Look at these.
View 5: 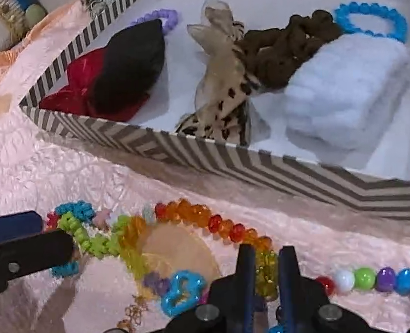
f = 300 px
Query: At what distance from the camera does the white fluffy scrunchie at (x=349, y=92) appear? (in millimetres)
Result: 119 mm, roughly.
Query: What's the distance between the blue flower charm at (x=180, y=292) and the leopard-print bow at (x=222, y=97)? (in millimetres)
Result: Around 98 mm.
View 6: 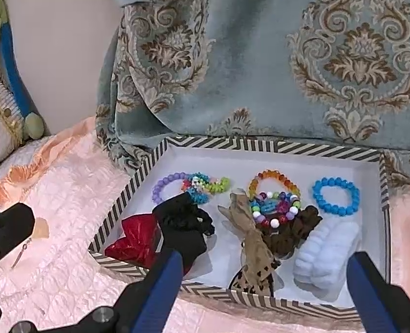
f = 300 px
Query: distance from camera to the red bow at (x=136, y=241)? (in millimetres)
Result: Roughly 342 mm from the viewpoint.
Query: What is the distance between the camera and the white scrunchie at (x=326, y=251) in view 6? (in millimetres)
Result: 255 mm from the camera.
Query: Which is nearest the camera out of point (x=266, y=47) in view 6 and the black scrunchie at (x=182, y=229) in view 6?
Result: It's the black scrunchie at (x=182, y=229) in view 6.
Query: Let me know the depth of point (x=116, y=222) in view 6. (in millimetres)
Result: Close to 377 mm.
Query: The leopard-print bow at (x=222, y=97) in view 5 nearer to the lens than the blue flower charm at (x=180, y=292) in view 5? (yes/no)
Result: no
